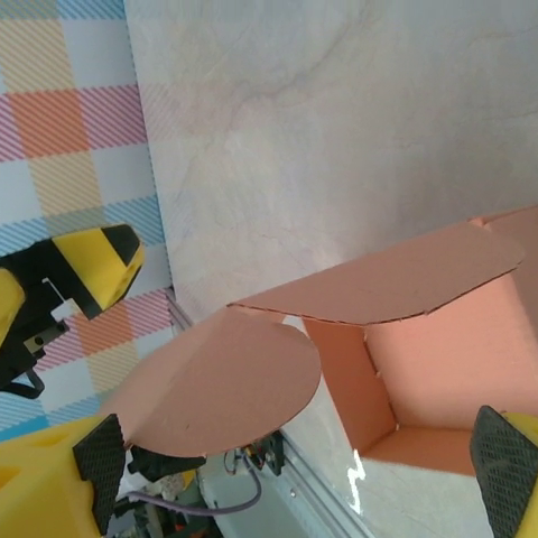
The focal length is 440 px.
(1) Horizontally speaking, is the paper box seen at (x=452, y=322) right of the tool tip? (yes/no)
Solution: yes
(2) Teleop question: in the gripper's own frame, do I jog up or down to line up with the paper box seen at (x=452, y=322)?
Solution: Shift down.
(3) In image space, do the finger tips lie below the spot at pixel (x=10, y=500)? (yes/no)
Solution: No.
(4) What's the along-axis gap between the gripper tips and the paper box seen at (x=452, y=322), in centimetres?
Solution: Around 13.0 cm forward.
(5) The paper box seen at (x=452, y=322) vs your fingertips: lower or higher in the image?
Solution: The paper box seen at (x=452, y=322) is higher in the image.
